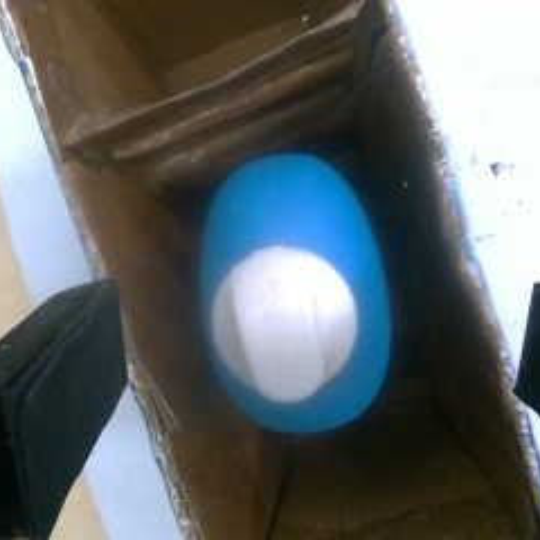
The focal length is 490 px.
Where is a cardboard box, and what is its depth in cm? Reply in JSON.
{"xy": [133, 212], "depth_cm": 17.7}
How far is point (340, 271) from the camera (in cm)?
12.2
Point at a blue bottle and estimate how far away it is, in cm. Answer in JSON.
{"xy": [298, 293], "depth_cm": 10.4}
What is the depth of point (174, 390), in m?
0.16
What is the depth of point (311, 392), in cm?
10.0
